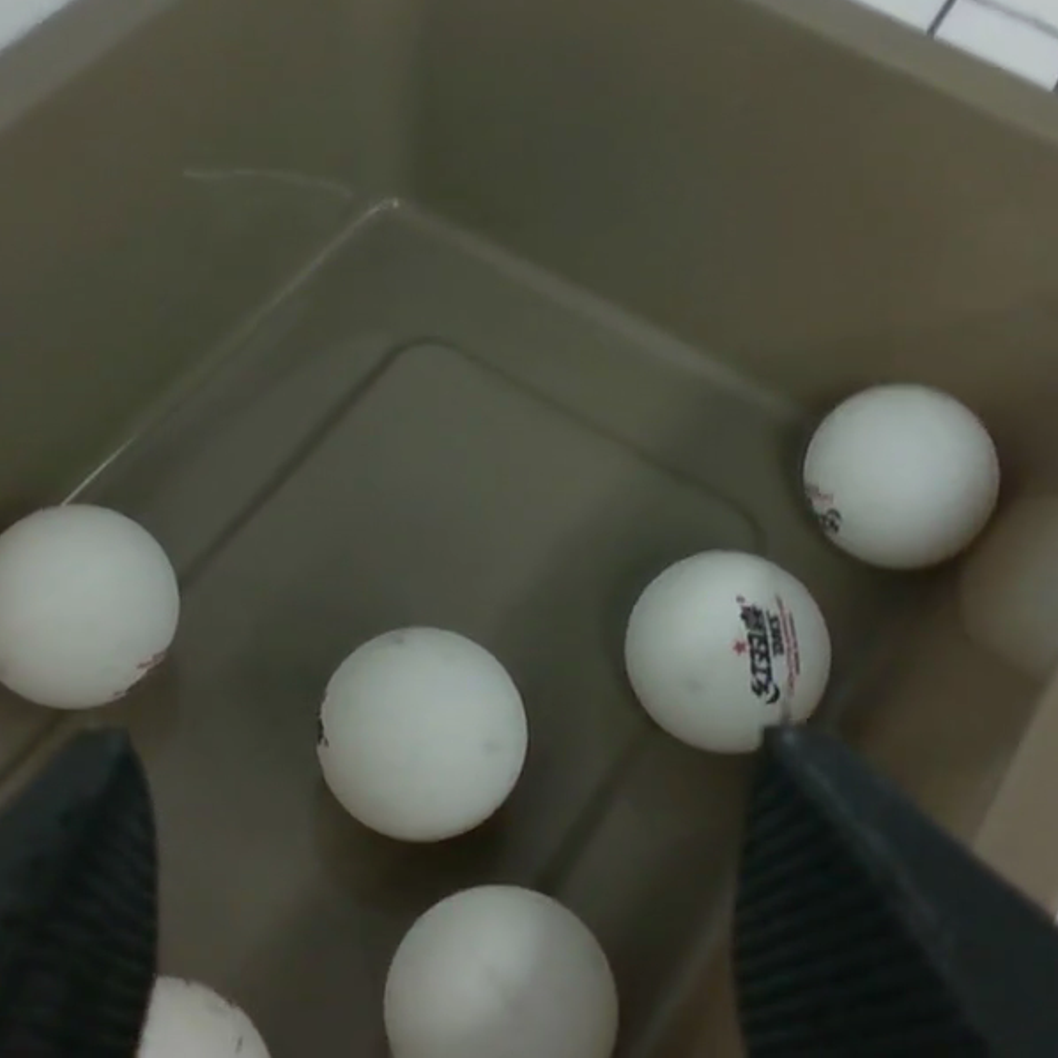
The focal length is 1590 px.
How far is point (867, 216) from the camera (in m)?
0.350
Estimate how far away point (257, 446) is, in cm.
36.7
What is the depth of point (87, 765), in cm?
10.7
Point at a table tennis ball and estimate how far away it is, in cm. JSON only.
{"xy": [421, 724], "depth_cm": 28.9}
